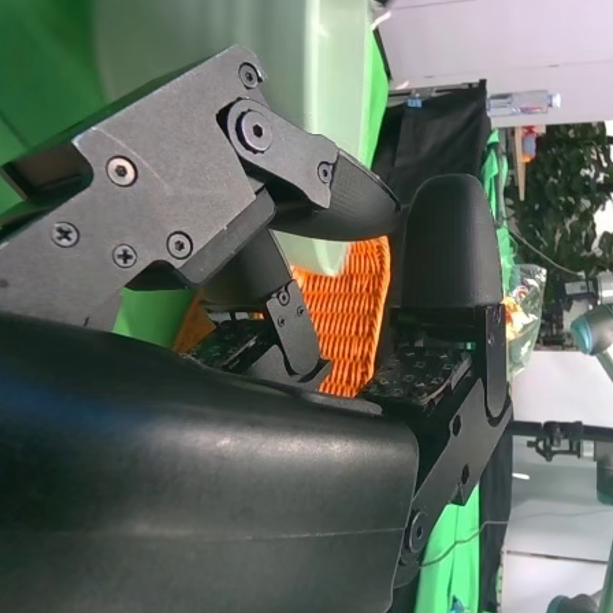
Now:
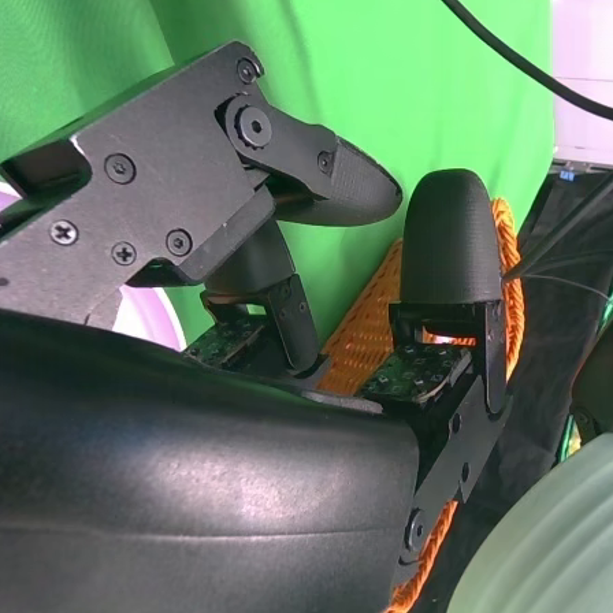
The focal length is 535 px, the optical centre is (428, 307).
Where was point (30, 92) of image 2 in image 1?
out of view
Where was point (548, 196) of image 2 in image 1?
[400, 126]
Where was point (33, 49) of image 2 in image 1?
out of view
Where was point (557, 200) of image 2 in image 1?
[410, 129]
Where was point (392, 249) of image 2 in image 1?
hidden
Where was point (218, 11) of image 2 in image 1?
out of view
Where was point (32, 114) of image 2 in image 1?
out of view
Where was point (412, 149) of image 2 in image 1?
hidden
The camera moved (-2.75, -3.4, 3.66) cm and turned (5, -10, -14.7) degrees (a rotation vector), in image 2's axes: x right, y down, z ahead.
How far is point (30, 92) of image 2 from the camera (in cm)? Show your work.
Match in image 1: out of view, so can't triangulate
Estimated depth ≈ 18.4 cm
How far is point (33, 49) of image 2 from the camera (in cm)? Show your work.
Match in image 1: out of view, so can't triangulate
Estimated depth ≈ 17.8 cm
